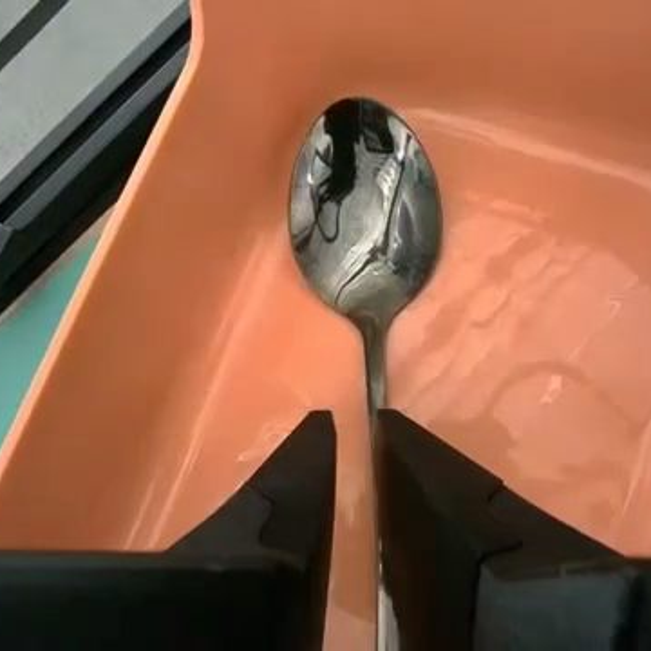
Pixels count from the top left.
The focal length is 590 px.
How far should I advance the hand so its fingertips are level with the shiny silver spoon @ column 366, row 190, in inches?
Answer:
1.9
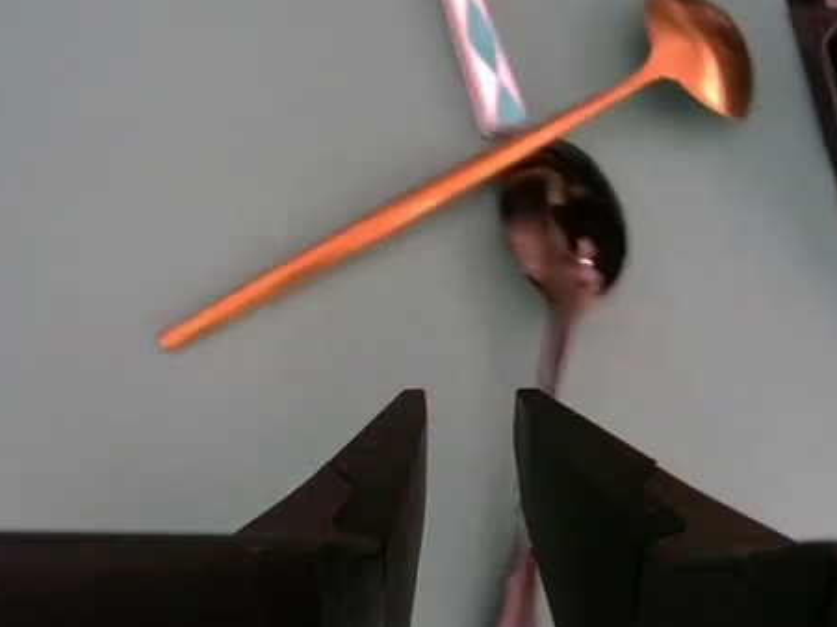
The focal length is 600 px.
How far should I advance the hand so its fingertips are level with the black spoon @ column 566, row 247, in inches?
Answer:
2.5
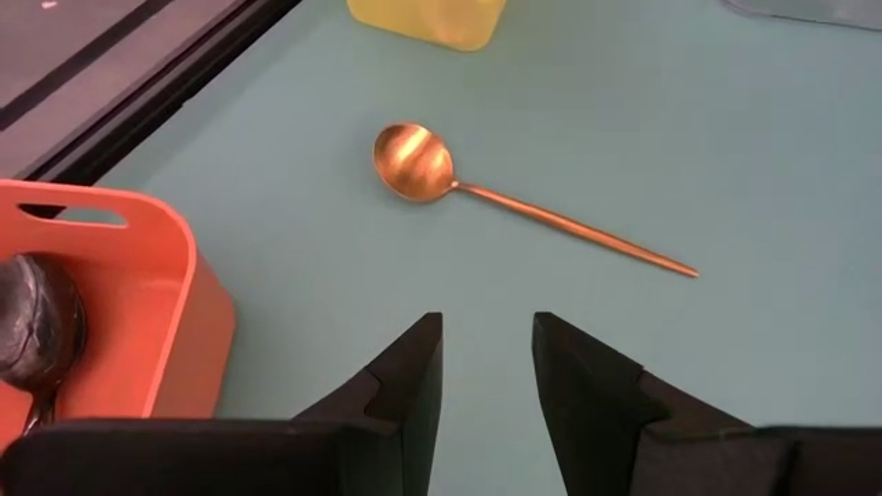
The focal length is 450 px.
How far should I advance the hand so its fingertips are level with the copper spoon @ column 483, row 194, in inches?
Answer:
6.9
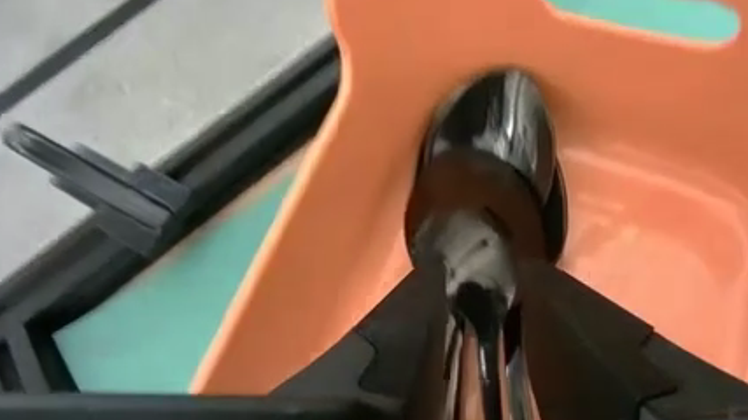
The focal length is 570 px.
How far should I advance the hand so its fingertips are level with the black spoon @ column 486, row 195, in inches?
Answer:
1.8
